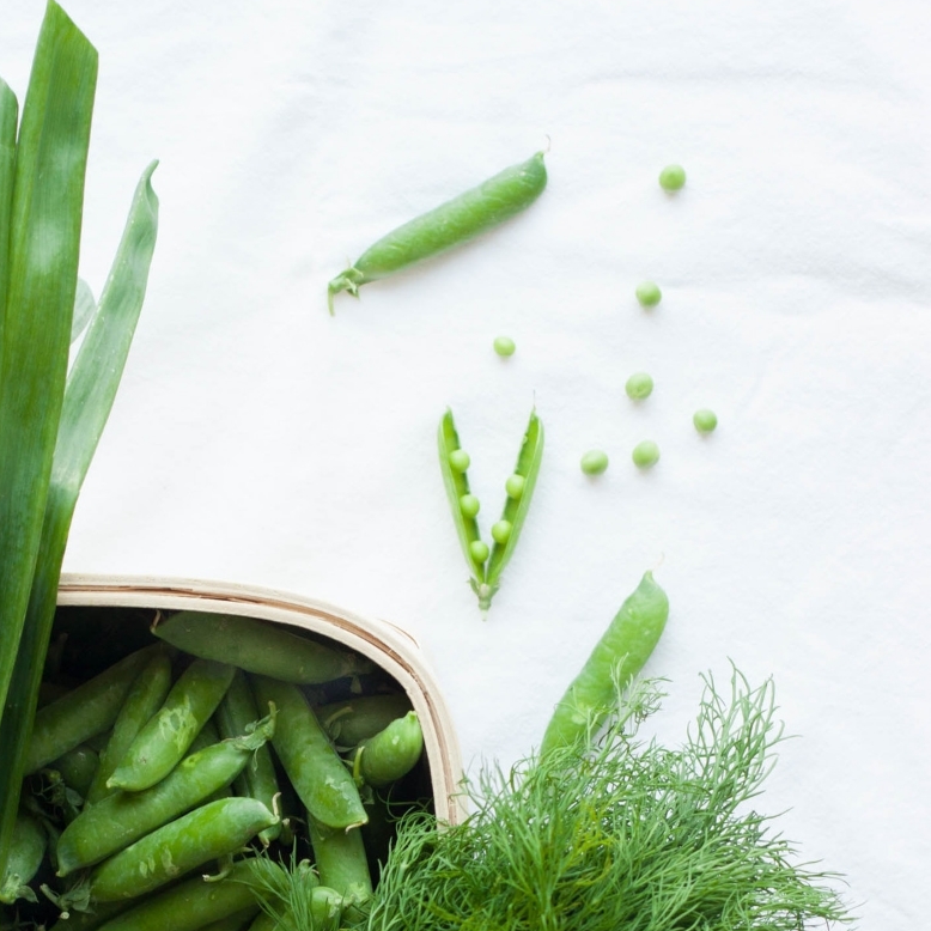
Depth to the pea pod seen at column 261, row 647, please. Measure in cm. 66.6 cm.
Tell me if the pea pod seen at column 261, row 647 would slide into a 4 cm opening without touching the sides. Yes.
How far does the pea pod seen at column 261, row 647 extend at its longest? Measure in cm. 7.0 cm.
